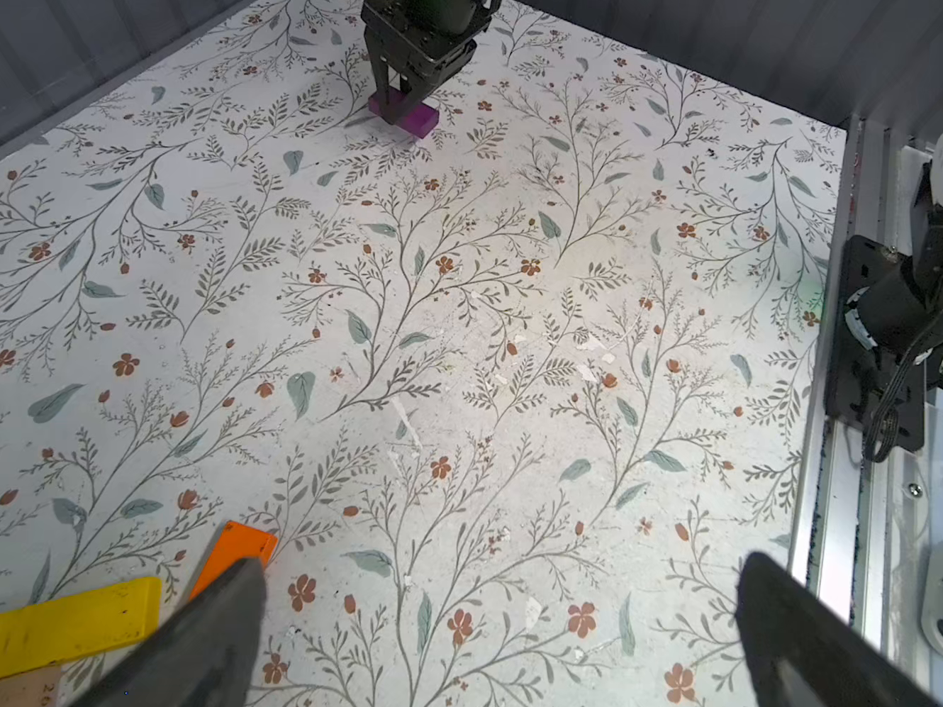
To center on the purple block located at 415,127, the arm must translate left.
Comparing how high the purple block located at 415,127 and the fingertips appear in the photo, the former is higher.
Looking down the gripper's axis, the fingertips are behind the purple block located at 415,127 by 0.412 metres.
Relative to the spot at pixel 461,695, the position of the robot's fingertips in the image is higher.
